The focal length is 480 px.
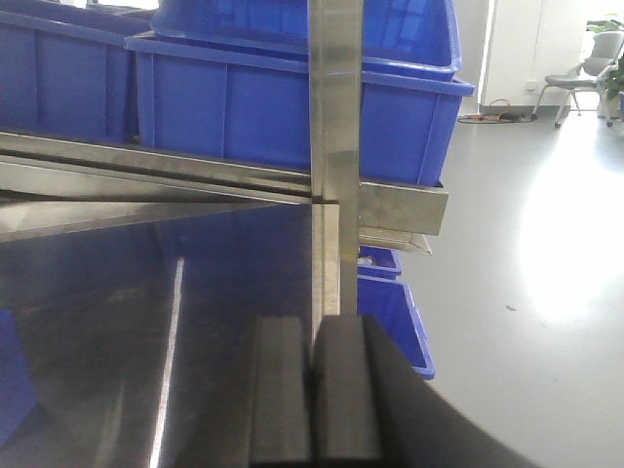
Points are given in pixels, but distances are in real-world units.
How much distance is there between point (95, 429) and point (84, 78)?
0.58m

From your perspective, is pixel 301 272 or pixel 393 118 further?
pixel 393 118

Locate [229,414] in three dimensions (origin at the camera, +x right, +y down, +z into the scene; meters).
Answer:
(-0.014, 0.033, 0.081)

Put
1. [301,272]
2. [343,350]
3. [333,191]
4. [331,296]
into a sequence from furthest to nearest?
[333,191] > [301,272] > [331,296] > [343,350]

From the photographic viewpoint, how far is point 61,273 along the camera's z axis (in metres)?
0.46

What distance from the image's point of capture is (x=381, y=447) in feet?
0.25

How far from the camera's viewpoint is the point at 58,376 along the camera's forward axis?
0.32 metres

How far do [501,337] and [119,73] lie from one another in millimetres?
1350

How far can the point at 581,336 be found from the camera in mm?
1548

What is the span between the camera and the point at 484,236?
223.5 cm

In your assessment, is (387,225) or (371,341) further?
(387,225)

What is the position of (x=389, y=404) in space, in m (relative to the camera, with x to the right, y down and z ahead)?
(0.013, 0.031, 0.081)

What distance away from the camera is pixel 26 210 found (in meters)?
0.62

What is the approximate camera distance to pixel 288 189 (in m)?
0.67

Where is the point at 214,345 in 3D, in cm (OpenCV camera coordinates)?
(-7.1, 9.2, 35.2)

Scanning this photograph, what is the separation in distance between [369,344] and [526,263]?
2.08 m

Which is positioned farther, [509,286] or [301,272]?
[509,286]

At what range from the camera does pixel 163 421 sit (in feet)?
0.93

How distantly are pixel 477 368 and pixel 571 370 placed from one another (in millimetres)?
269

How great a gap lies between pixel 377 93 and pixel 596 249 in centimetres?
186.6

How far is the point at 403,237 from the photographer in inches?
28.10

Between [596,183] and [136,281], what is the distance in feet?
10.01

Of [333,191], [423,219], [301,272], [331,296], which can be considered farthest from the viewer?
[423,219]
